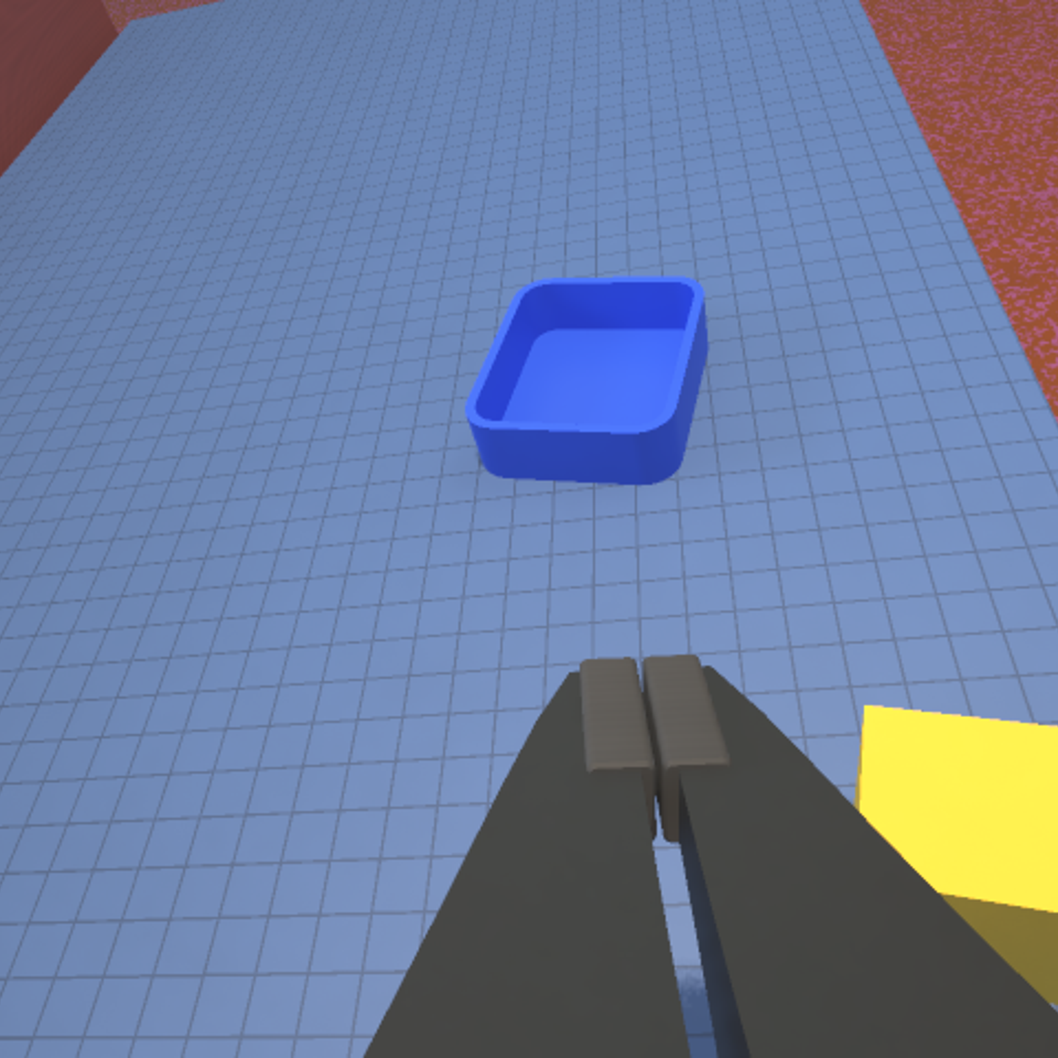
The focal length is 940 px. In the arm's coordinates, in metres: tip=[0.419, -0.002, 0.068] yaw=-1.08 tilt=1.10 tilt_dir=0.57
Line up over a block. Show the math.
Block: at (1037, 843)
Where the gripper would land if lowered straight down: (711, 998)
Offset right in the image ≈ 0.078 m
Offset up in the image ≈ 0.010 m
Image right, in the arm's axes = (cos(yaw), sin(yaw)) = (cos(-1.08), sin(-1.08)) = (0.471, -0.882)
Image up, in the arm's axes = (-sin(yaw), cos(yaw)) = (0.882, 0.471)
Move = offset right · image right + offset up · image up = 0.078 · (0.471, -0.882) + 0.010 · (0.882, 0.471) = (0.046, -0.064) m
Goal = tip + move = (0.419, -0.002) + (0.046, -0.064) = (0.465, -0.066) m
Distance to move = √(0.046² + (-0.064)²) = 0.079 m
Lined up already (within 0.02 m)? 0.079 ≥ 0.02, so no
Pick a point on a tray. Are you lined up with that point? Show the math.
Tray: at (591, 378)
Where the gripper would land if lowered straight down: (711, 998)
Offset right in the image ≈ -0.017 m
Offset up in the image ≈ 0.268 m
Image right, in the arm's axes = (cos(yaw), sin(yaw)) = (cos(-1.08), sin(-1.08)) = (0.471, -0.882)
Image up, in the arm's axes = (-sin(yaw), cos(yaw)) = (0.882, 0.471)
Move = offset right · image right + offset up · image up = -0.017 · (0.471, -0.882) + 0.268 · (0.882, 0.471) = (0.228, 0.141) m
Goal = tip + move = (0.419, -0.002) + (0.228, 0.141) = (0.647, 0.139) m
Distance to move = √(0.228² + 0.141²) = 0.268 m
Lined up (within 0.02 m)? 0.268 ≥ 0.02, so no
